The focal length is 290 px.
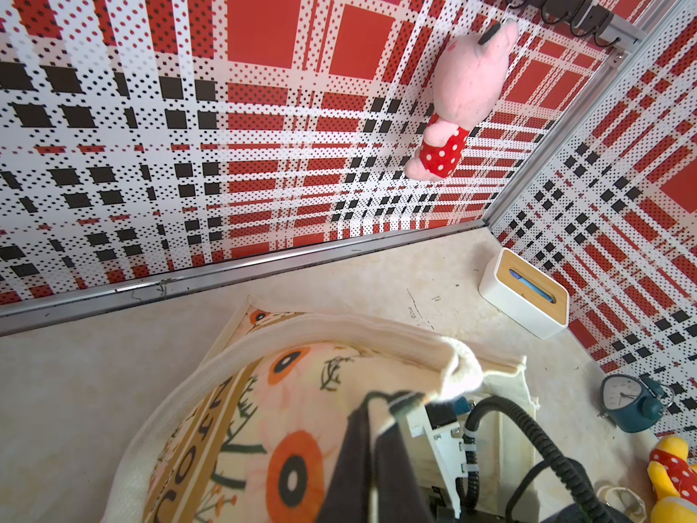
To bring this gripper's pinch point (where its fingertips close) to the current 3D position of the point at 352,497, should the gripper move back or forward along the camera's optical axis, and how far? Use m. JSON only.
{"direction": "back", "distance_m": 0.034}

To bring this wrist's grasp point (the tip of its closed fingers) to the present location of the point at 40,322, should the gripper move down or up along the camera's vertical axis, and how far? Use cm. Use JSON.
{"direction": "down", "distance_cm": 2.4}

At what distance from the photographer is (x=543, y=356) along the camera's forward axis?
594 mm

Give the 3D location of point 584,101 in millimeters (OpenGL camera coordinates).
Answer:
(523, 332, -606)

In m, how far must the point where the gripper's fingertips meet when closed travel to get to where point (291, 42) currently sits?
0.36

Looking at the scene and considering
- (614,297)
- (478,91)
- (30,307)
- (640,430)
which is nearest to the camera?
(478,91)

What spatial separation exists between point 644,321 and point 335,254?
2.266 ft

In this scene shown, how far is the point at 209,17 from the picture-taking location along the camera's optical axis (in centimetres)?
27.7

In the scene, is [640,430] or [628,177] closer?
[640,430]

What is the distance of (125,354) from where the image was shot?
40.6 cm

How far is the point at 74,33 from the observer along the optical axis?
25.3 cm

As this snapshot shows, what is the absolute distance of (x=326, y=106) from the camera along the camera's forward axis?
1.308ft

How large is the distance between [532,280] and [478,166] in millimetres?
276

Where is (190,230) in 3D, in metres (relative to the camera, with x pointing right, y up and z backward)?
(-0.242, 0.045, -0.474)

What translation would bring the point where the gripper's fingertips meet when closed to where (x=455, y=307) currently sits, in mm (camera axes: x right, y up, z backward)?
(220, -40, -509)

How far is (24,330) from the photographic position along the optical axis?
0.40 metres

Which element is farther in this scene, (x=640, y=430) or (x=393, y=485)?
(x=640, y=430)

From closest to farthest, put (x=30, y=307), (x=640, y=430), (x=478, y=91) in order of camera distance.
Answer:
(x=478, y=91)
(x=30, y=307)
(x=640, y=430)

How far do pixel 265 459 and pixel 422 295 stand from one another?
1.714 feet

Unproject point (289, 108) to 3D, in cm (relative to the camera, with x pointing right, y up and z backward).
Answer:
(-7.3, 18.3, -38.0)

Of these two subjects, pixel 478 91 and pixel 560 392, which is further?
pixel 560 392

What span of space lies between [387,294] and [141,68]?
1.496 feet

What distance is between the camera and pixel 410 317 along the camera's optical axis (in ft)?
1.83

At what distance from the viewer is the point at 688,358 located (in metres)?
0.55

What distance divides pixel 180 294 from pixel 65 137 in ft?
0.79

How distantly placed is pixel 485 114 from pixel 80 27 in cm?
41.7

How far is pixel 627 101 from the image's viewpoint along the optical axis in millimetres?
559
